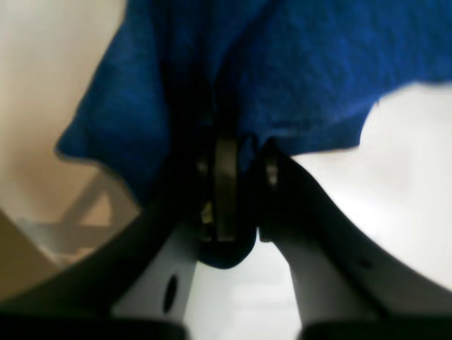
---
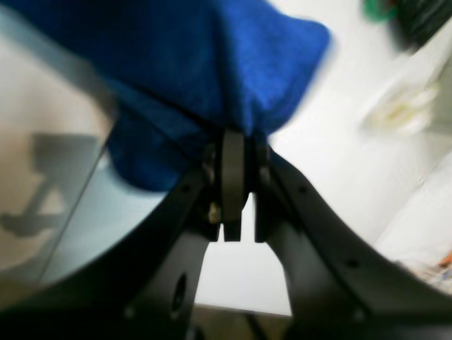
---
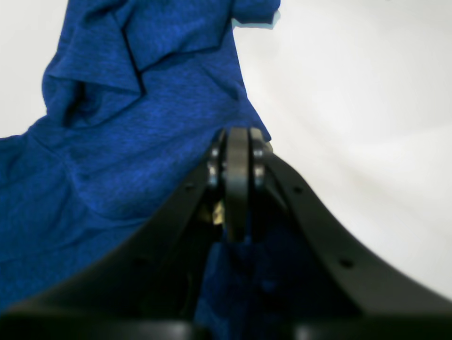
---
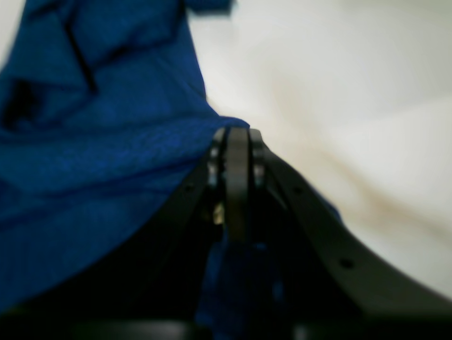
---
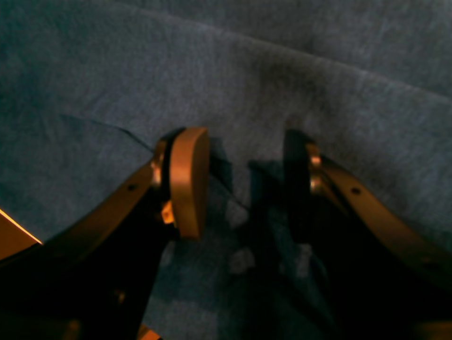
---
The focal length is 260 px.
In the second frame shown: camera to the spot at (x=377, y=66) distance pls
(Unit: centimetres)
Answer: 33.5 centimeters
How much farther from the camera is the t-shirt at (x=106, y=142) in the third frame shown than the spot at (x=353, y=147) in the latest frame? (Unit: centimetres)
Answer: 8.1 centimeters
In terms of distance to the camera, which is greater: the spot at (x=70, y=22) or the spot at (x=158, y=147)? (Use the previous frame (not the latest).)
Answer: the spot at (x=70, y=22)
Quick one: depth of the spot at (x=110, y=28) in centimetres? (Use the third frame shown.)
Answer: 17.6 centimeters
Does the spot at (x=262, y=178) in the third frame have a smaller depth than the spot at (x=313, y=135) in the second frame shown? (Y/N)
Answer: Y
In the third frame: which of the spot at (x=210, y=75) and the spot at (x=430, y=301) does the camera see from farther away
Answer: the spot at (x=210, y=75)
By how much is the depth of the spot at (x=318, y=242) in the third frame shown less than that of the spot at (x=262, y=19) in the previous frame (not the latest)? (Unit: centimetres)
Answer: 10.7 centimeters
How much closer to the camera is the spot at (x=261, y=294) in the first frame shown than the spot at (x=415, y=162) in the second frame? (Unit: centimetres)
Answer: 30.7 centimeters
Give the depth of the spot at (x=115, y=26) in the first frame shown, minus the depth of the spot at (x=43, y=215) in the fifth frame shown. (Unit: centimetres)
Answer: -10.5 centimeters
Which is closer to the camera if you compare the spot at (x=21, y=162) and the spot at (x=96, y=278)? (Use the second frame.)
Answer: the spot at (x=96, y=278)
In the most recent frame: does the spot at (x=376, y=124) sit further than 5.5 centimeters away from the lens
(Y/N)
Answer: Y
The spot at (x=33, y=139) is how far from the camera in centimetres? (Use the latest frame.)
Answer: 19.4 centimeters
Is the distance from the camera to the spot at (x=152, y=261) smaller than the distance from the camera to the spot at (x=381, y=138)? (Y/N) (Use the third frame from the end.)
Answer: Y
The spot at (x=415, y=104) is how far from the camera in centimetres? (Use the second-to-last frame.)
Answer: 15.2 centimeters
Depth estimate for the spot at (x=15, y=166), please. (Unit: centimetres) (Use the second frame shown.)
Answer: 22.3 centimeters
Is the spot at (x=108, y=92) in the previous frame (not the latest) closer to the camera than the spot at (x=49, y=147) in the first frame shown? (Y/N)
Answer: N
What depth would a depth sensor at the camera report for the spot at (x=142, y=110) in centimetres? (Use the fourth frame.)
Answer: 16.7 centimeters
